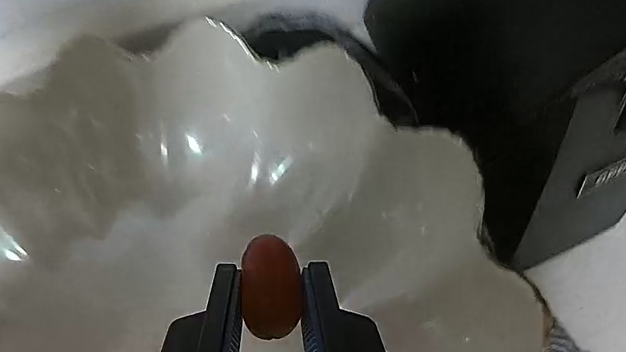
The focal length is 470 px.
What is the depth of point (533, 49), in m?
0.113
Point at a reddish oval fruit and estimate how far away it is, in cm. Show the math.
Position in the image: (270, 267)
Edge pixels: (268, 234), (273, 338)
Apparent span = √((273 − 268)² + (338 − 234)²) = 104 px
True span ≈ 2.8 cm
Distance = focal length × true span / apparent span = 470 × 2.8 / 104 = 12.7 cm
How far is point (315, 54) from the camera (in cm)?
19.0
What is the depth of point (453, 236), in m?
0.154
